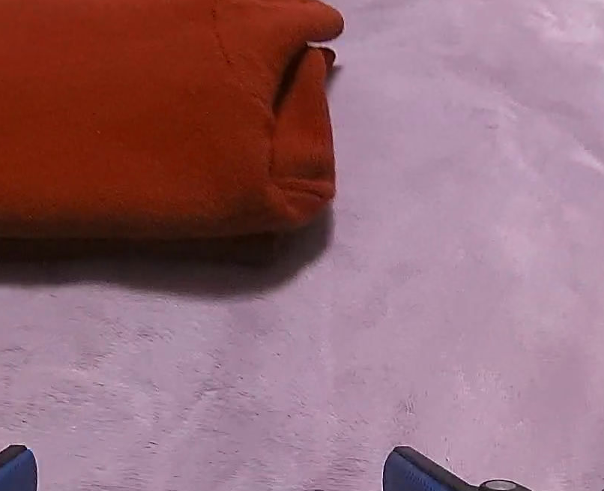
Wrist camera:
farther object (the surface at [250, 117] | the surface at [55, 24]): surface at [55, 24]
the surface at [524, 351] camera range (centimetres): 20
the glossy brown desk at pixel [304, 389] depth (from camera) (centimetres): glossy brown desk not found
real distance the red garment at pixel [111, 112] to the surface at [576, 183] (centimetres): 23
